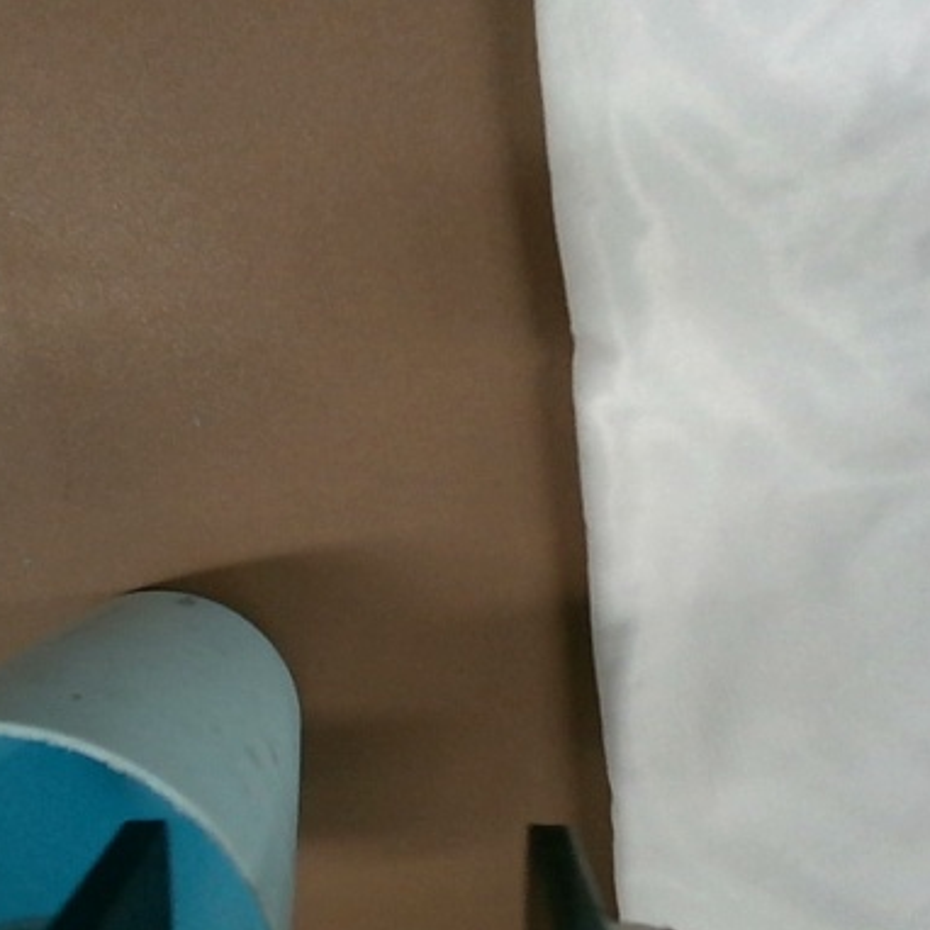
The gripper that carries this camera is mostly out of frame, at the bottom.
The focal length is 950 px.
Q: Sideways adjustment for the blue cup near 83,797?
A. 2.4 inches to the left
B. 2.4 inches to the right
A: A
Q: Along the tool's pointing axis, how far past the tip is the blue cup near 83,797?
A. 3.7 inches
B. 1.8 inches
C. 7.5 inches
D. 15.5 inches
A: B
